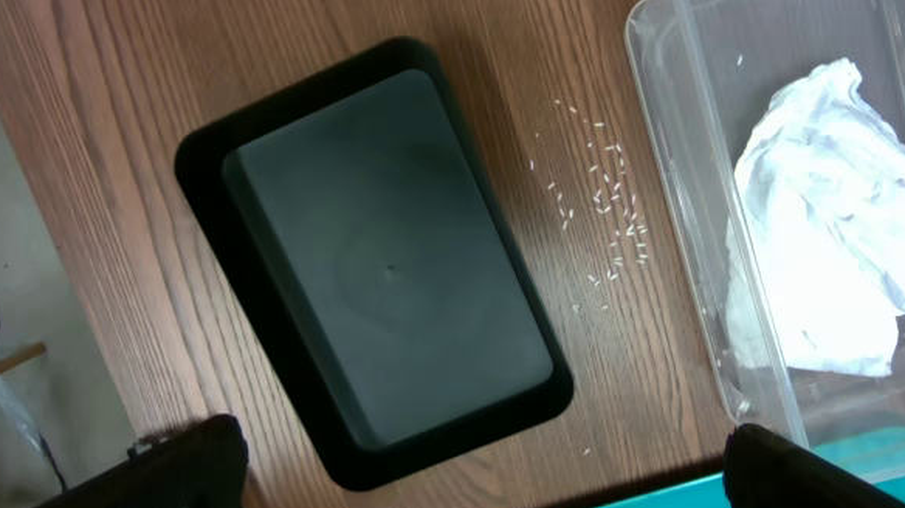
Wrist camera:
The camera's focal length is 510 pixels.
how much distance between gripper fingers and the black tray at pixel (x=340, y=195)
Use metres.
Answer:
0.303 m
